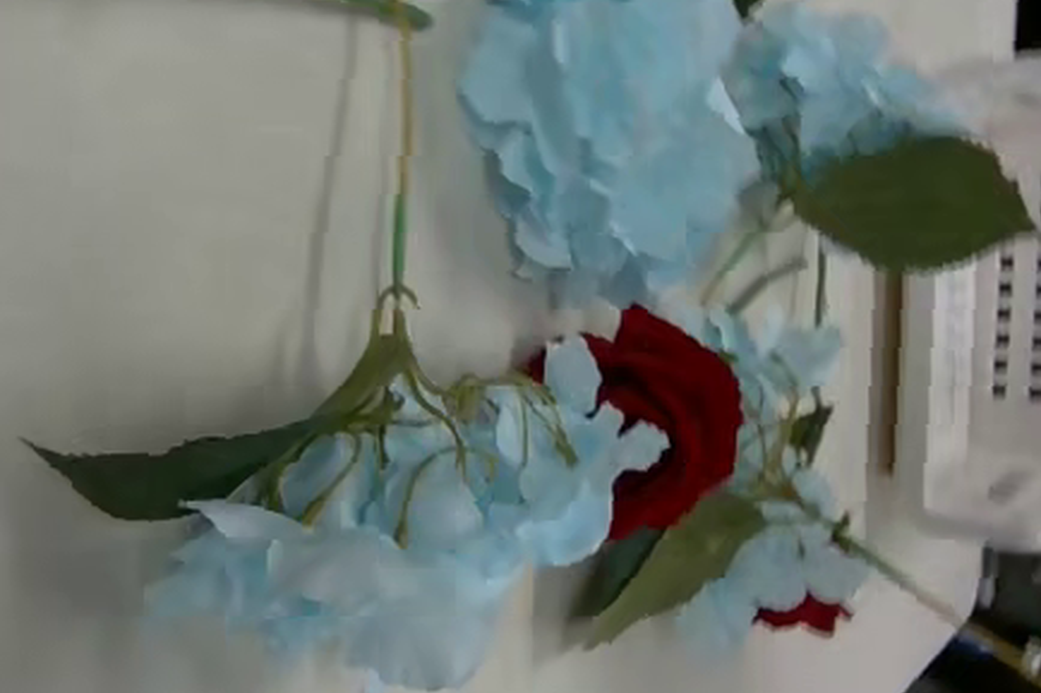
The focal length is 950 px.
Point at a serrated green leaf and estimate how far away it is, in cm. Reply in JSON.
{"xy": [912, 205], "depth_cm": 47.5}
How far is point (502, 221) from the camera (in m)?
0.379
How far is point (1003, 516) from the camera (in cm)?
72.8
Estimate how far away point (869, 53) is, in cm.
44.2
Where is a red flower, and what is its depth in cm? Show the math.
Position in the image: (696, 396)
Edges: (656, 317), (681, 514)
Apparent span = √((681 - 656)² + (514 - 317)²) = 199 px
Physical span ≈ 8.0 cm
Distance = focal length · physical span / apparent span = 950 · 8.0 / 199 = 38.2 cm
